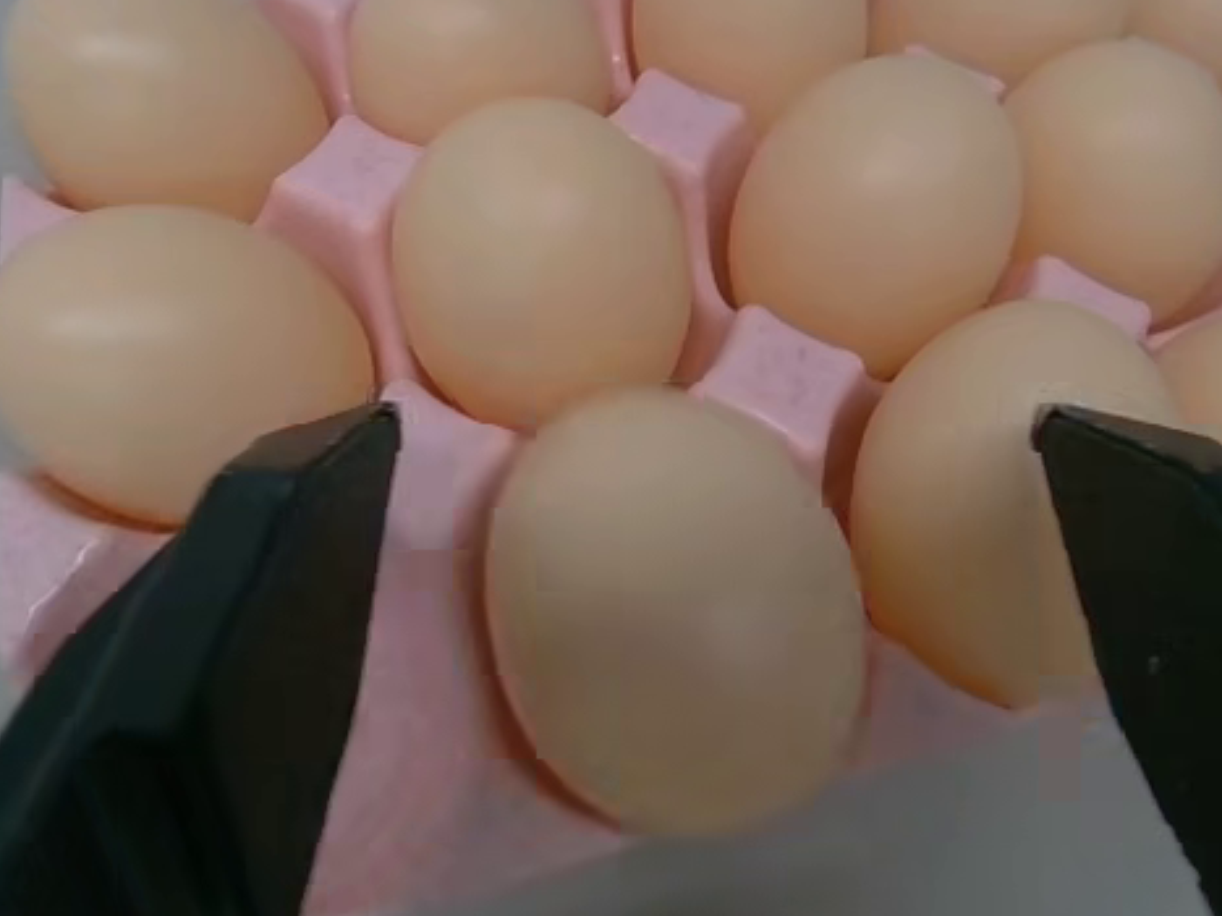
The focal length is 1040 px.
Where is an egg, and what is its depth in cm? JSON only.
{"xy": [676, 618], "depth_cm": 10.0}
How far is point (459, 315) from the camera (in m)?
0.122
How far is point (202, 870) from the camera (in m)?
0.064
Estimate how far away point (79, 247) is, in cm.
11.5
